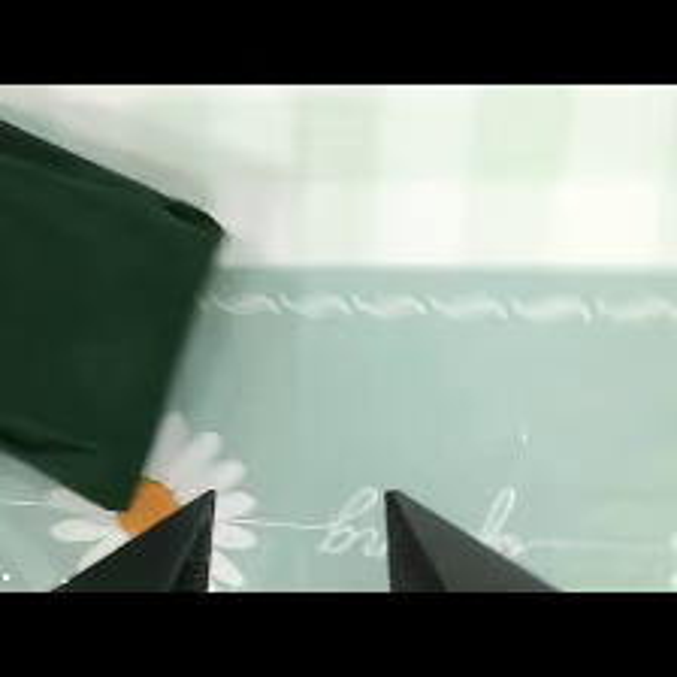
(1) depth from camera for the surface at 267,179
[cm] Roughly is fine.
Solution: That's 33 cm.
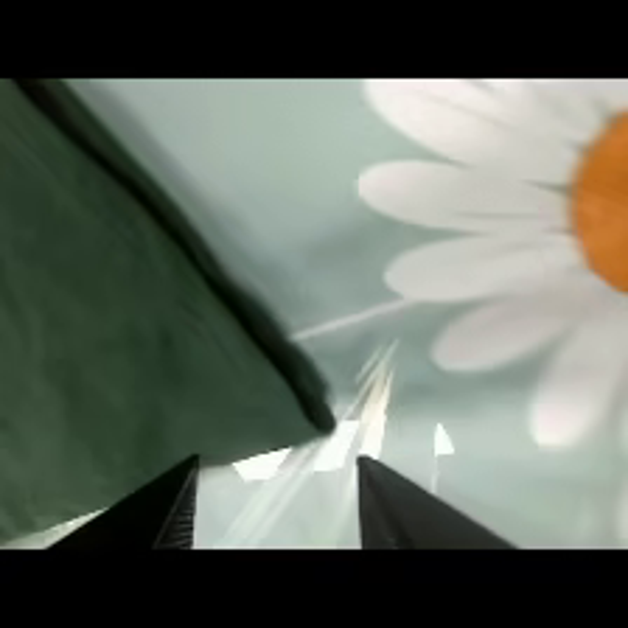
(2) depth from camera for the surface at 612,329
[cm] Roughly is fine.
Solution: That's 14 cm.
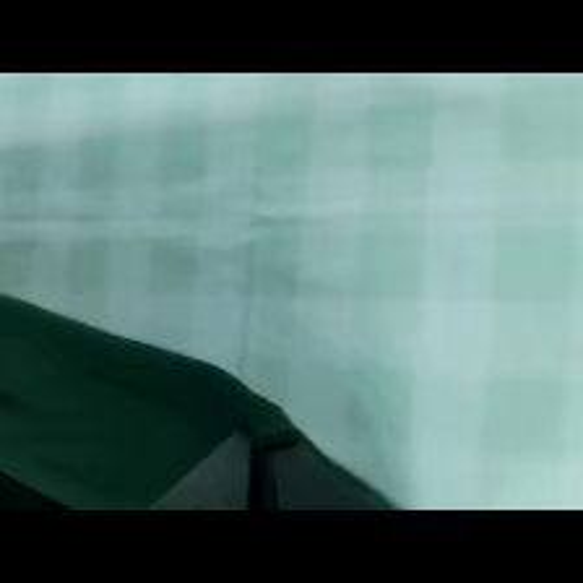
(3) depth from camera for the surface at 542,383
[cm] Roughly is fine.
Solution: That's 33 cm.
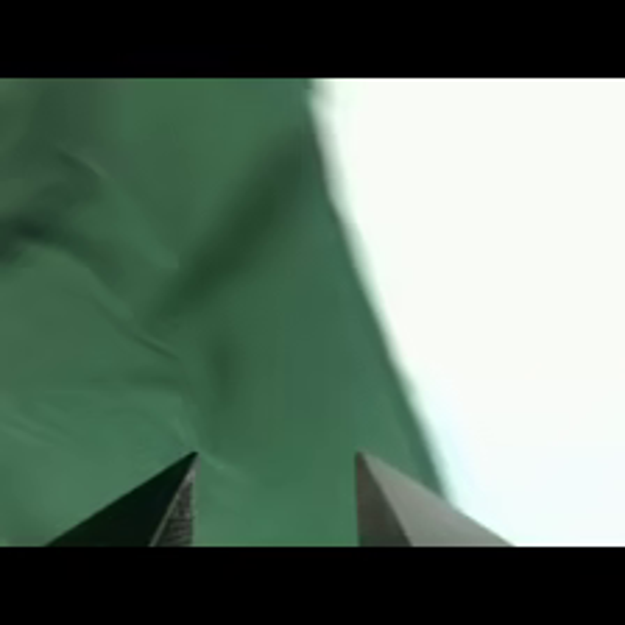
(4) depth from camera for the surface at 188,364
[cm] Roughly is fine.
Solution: That's 37 cm.
